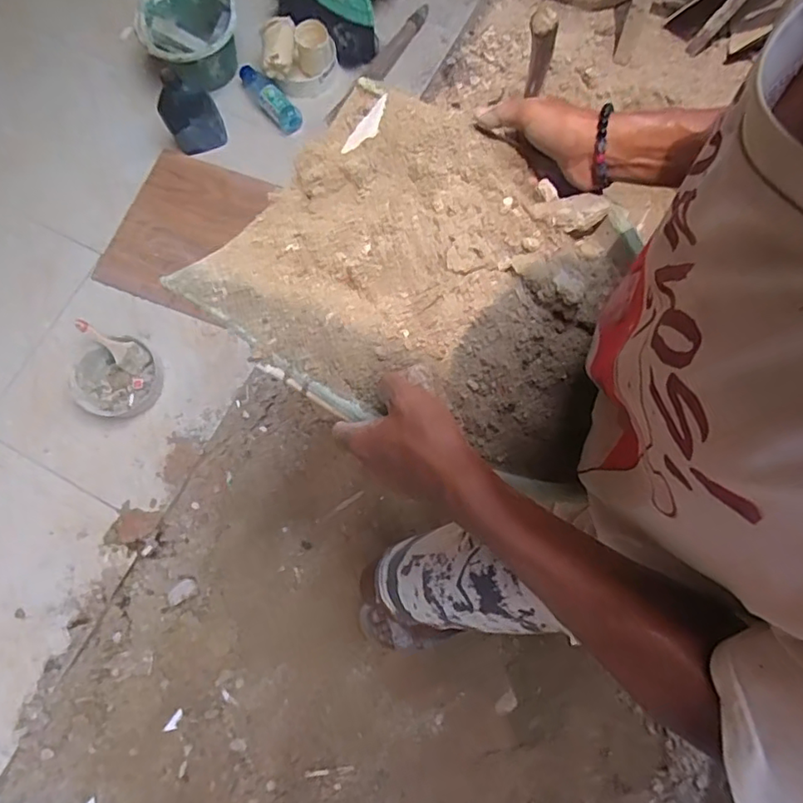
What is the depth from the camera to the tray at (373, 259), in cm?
52.6
